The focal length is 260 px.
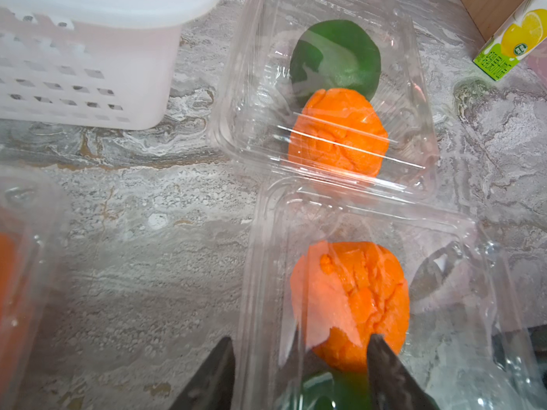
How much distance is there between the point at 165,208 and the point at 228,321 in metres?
0.075

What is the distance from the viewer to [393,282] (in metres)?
0.130

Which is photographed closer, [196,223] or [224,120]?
[196,223]

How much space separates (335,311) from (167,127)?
161mm

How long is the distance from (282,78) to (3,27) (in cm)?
18.2

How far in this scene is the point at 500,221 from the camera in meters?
0.227

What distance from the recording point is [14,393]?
127mm

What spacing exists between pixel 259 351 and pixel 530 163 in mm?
354

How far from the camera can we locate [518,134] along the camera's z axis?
290 mm

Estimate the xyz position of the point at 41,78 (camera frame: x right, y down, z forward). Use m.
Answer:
(-0.102, -0.053, 0.127)

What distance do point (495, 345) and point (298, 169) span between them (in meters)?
0.190

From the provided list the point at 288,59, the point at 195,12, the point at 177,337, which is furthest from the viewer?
the point at 288,59

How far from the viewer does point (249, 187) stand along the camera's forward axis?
189 mm

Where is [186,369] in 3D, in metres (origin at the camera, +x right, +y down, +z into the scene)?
(-0.043, 0.079, 0.140)

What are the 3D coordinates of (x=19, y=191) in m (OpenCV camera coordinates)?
(-0.138, -0.007, 0.160)

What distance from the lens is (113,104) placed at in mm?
150

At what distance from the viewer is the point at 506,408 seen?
0.160 m

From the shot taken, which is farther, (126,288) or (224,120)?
(224,120)

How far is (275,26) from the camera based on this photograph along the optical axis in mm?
268

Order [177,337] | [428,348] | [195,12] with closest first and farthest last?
[195,12] < [177,337] < [428,348]

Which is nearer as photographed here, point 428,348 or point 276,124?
point 428,348

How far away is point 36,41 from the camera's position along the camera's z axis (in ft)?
0.347

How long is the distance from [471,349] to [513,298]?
67 millimetres
